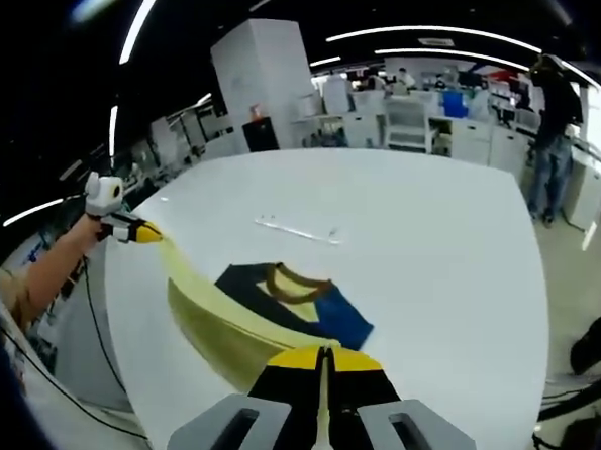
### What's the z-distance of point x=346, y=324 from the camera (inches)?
11.2 inches

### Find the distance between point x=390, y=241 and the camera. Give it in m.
0.403 metres

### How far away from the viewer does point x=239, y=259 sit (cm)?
48.1 centimetres

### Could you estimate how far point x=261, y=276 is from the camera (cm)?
41.3 centimetres

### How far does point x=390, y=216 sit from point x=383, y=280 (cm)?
19.2 centimetres

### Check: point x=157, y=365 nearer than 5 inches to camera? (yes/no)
no

